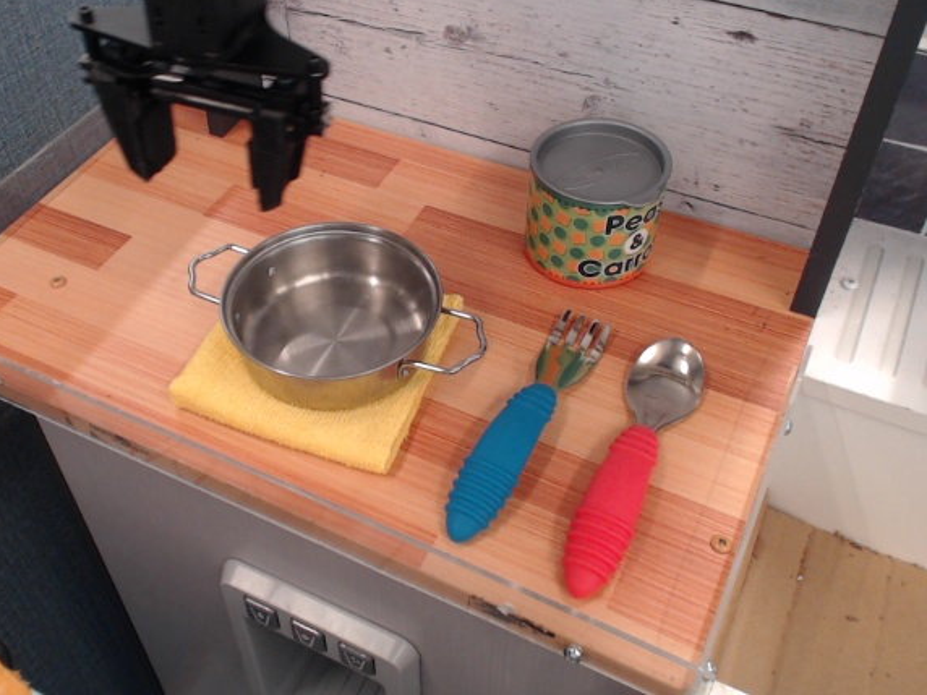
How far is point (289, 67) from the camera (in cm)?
35.9
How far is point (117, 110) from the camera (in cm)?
38.5
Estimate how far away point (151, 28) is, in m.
0.36
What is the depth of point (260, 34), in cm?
37.3
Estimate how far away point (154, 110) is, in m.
0.40
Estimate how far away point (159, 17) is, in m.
0.35
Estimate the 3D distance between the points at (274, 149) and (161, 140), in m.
0.07
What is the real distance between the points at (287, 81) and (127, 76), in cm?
6.4
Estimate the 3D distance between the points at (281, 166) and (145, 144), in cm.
6.4
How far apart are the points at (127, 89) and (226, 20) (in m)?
0.05
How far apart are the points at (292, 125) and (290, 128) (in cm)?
0.2
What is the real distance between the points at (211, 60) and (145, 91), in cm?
4.3
